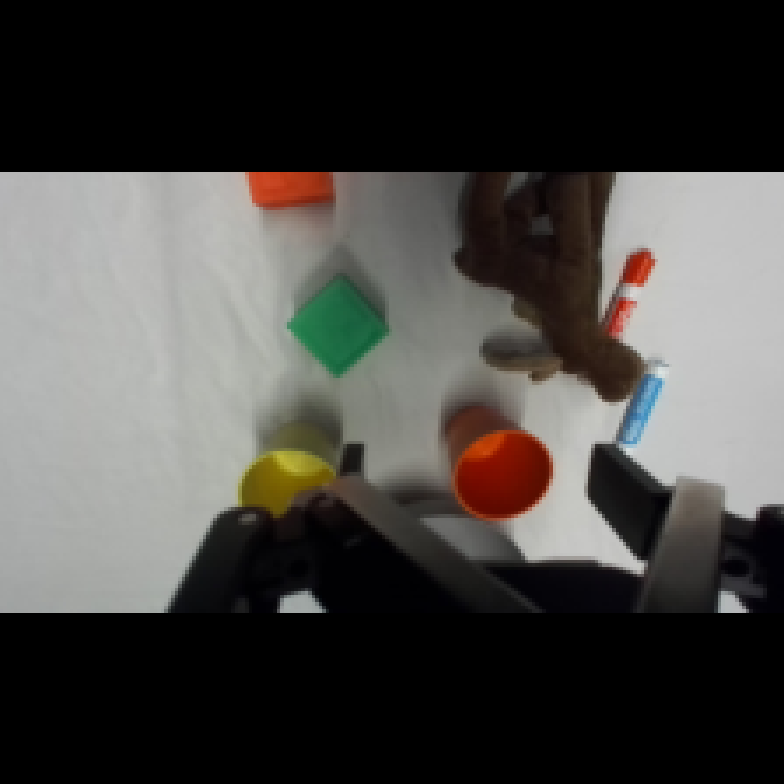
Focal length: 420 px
<question>Do you know how wide the green cube located at [337, 323] is?</question>
<answer>The span of the green cube located at [337, 323] from edge to edge is 5.5 centimetres.</answer>
<question>Checking: how far is the green cube located at [337, 323] from my camera right now?</question>
<answer>In camera coordinates, the green cube located at [337, 323] has a depth of 31.4 centimetres.</answer>
